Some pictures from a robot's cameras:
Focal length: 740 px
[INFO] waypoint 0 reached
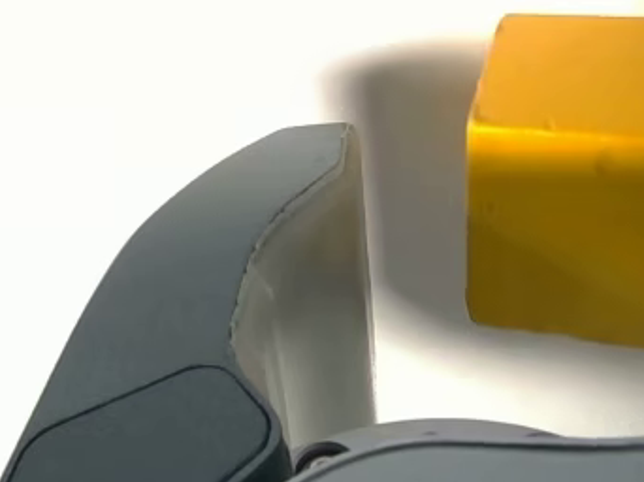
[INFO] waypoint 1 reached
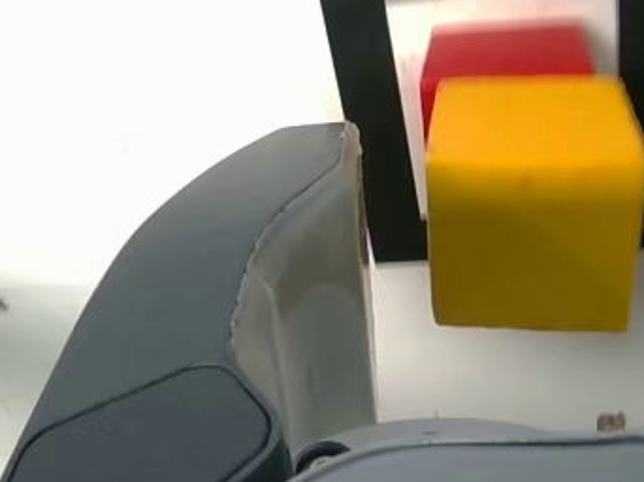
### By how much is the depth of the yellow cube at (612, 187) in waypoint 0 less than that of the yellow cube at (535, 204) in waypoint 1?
1.6 inches

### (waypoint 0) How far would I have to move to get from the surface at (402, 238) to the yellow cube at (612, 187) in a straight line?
~3.1 inches

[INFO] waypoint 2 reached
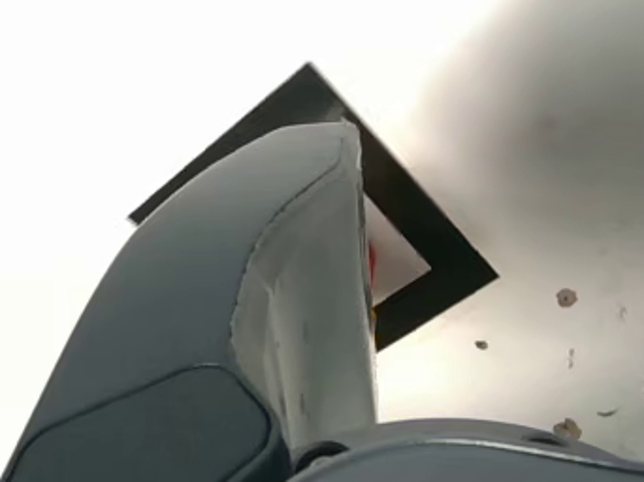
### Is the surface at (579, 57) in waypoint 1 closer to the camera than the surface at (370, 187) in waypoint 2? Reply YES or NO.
YES

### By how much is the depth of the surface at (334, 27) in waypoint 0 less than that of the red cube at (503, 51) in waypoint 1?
1.4 inches

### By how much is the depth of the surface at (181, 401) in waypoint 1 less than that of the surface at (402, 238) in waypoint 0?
4.0 inches

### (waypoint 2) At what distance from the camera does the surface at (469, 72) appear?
~9.3 inches

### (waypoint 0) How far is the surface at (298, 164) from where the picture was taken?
~4.1 inches

